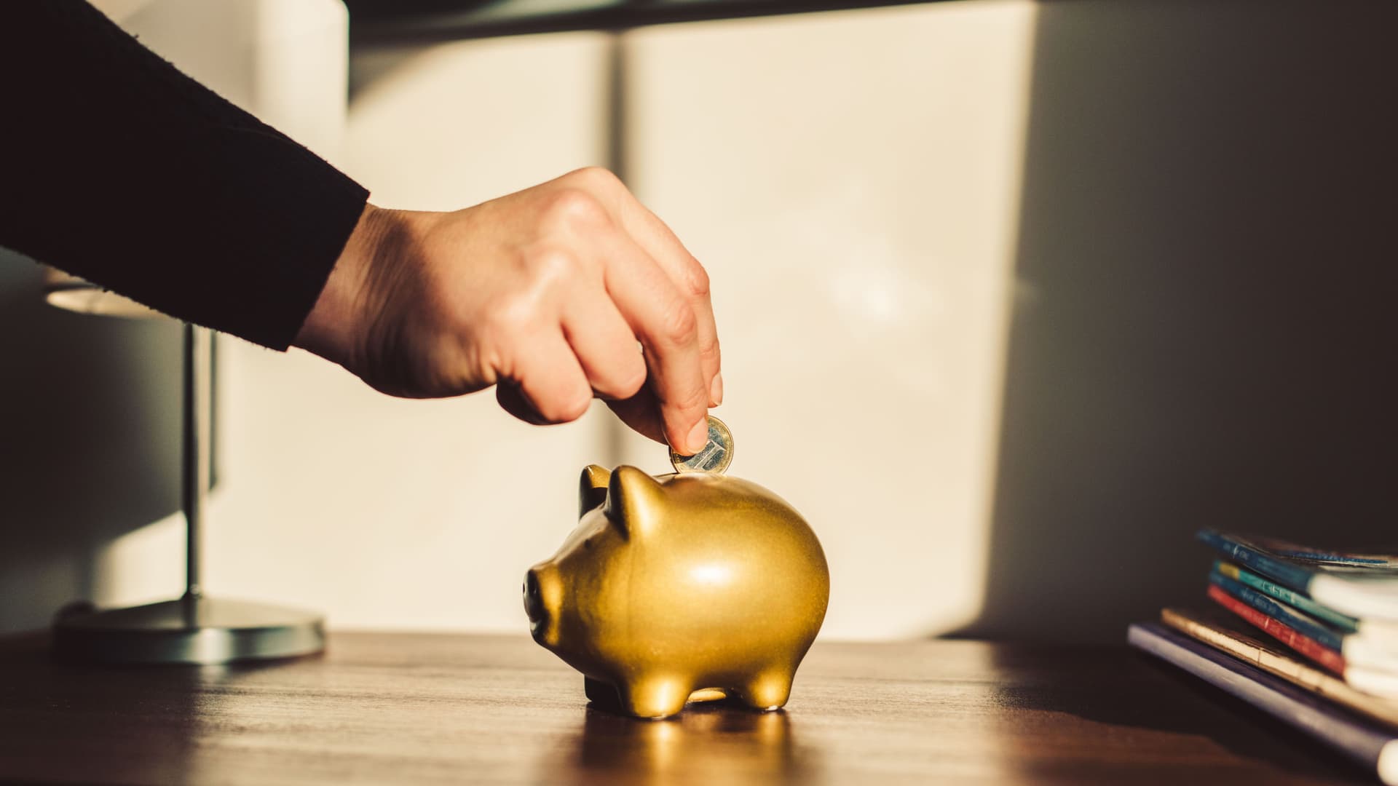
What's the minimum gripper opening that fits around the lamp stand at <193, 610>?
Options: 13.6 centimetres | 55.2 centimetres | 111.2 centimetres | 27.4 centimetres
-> 13.6 centimetres
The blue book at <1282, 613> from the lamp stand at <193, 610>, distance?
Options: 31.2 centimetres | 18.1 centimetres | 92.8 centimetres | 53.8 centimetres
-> 53.8 centimetres
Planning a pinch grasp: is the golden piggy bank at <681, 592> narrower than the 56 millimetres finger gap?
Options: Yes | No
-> No
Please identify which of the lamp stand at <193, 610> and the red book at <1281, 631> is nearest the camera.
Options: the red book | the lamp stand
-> the red book
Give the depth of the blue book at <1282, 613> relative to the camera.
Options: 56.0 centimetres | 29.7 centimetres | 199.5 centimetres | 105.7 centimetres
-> 56.0 centimetres
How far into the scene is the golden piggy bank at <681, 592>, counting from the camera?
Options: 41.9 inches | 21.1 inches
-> 21.1 inches
